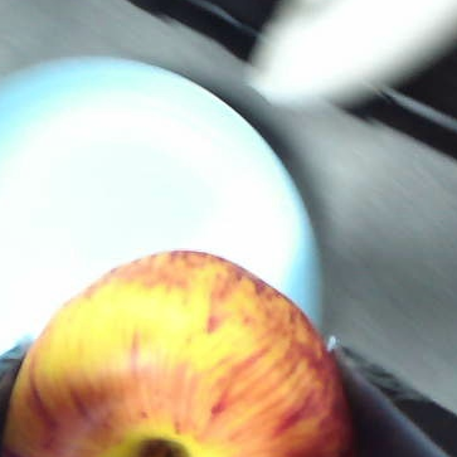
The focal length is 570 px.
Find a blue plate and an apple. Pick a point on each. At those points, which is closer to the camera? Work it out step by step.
Blue plate: pixel (83, 166), depth ≈ 27.9 cm
Apple: pixel (180, 383), depth ≈ 9.0 cm
Depths: 9.0 < 27.9
Closer: apple
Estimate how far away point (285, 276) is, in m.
0.23
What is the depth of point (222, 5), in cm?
25.6
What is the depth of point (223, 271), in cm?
10.2
